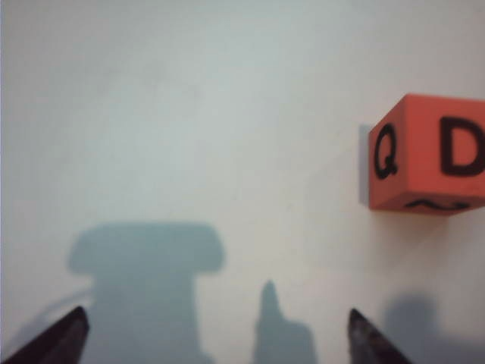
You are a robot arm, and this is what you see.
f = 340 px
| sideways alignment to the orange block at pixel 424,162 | 3.7 inches right |
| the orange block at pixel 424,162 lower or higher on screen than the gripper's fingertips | higher |
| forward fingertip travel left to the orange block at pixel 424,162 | 3.5 inches |
